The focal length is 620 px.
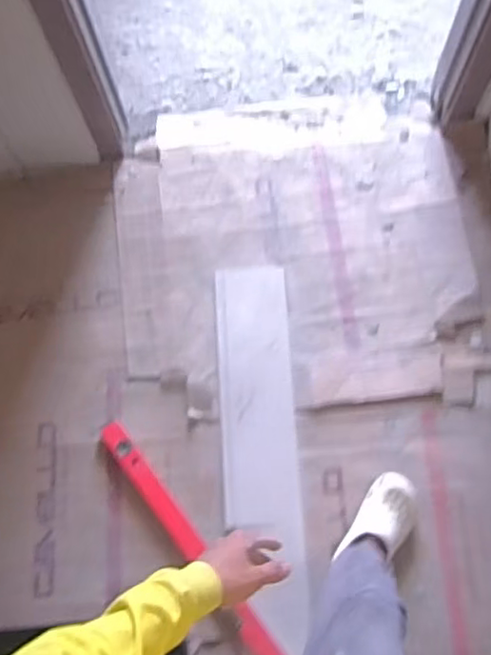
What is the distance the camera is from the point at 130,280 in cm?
148.4

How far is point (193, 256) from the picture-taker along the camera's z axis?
1.508m

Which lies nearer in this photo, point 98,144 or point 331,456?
point 331,456

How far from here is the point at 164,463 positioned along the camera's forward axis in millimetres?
1360

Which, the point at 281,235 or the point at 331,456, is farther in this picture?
the point at 281,235

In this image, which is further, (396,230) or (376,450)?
(396,230)

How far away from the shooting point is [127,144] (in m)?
1.592

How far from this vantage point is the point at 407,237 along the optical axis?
1.502 meters

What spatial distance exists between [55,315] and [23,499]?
1.382 feet

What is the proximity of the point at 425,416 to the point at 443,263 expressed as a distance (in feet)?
1.220

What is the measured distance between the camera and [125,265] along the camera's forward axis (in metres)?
1.495

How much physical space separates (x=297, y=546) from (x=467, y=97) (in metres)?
1.083

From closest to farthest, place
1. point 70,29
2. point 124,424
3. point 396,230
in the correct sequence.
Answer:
point 70,29, point 124,424, point 396,230

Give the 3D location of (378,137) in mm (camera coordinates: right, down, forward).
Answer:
(334, -474, 1588)

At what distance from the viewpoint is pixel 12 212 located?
1559 millimetres

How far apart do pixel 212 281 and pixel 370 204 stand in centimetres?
43.5

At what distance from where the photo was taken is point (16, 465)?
1.370 metres

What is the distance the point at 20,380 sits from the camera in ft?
4.646

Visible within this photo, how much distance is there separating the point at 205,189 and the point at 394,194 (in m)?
0.468

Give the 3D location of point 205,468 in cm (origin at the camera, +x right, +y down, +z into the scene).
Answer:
(-8.9, 31.4, 135.4)

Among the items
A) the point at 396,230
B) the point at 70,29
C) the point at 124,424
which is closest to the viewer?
the point at 70,29

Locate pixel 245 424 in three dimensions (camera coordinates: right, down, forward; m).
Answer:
(-0.001, 0.218, 1.371)

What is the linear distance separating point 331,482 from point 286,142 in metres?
0.850
